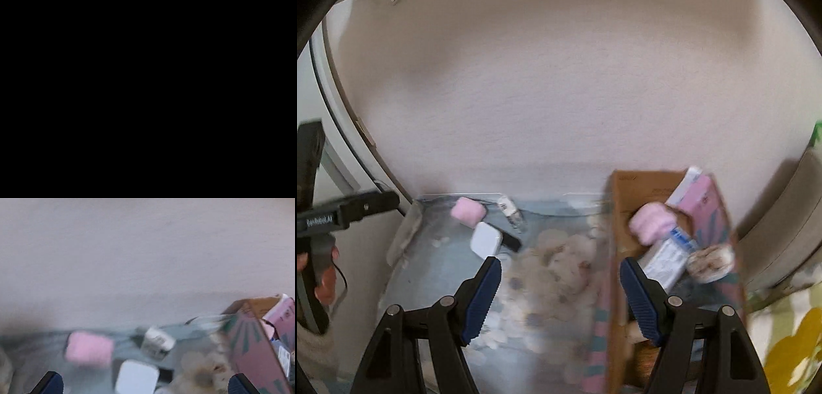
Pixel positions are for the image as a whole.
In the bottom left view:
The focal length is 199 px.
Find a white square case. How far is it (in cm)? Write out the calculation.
Position in the image: (136, 381)
Endpoints: (117, 376), (155, 386)
Apparent span = √((155 − 117)² + (386 − 376)²) = 39 px
Physical span ≈ 6.6 cm
Depth = focal length × physical span / apparent span = 199 × 6.6 / 39 = 33.7 cm
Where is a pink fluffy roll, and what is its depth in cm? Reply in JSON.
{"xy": [89, 349], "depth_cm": 32.5}
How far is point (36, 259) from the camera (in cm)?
20.2
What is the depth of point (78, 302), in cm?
28.5
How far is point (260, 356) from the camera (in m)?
0.317
